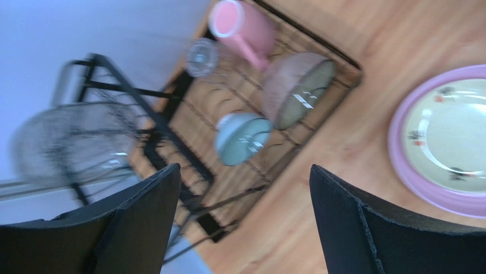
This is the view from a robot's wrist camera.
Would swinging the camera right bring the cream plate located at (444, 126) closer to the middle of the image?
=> yes
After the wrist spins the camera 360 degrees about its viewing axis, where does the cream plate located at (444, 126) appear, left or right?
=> right
